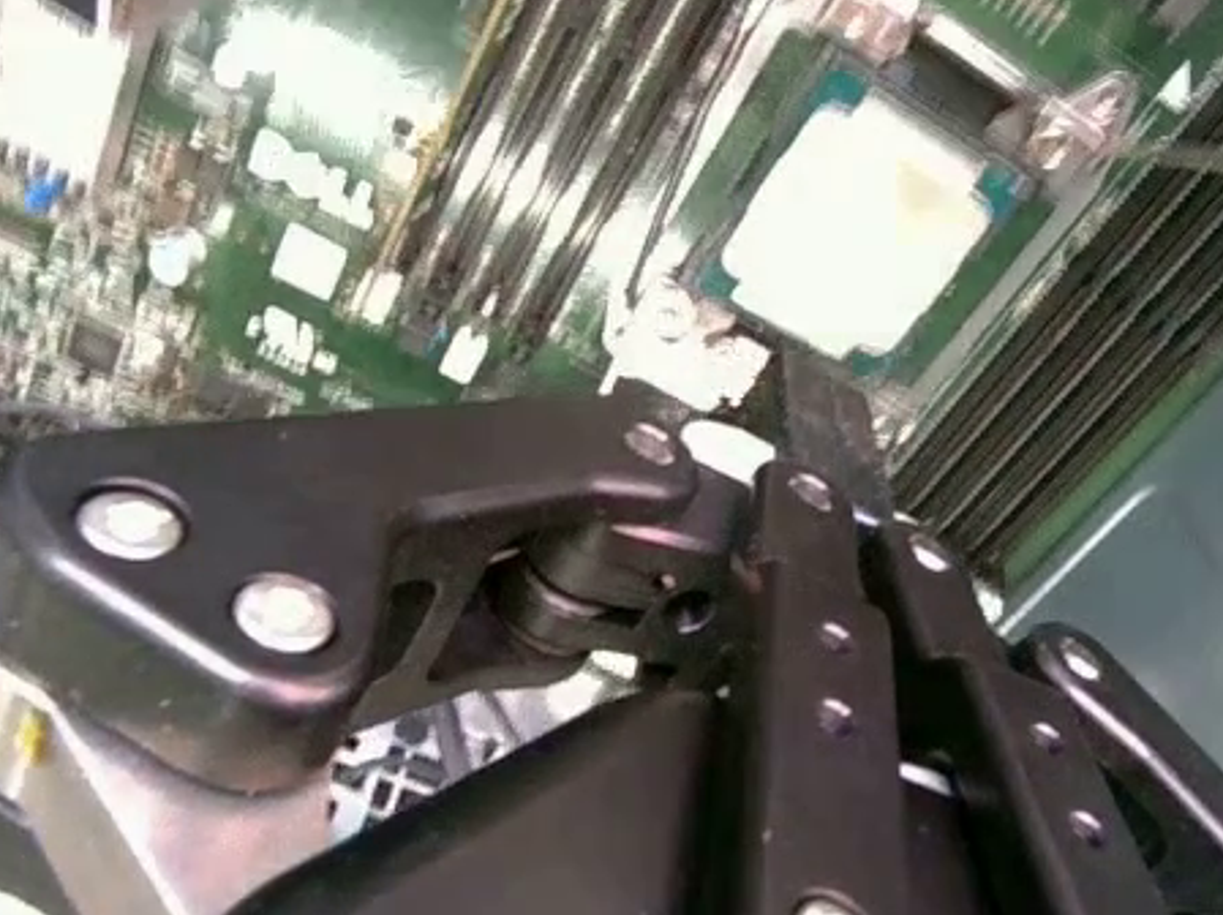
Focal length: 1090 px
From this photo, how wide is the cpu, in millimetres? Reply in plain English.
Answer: The cpu is approximately 44 mm in width.
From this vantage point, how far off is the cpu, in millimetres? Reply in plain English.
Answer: The cpu has a depth from the camera of 215 mm.
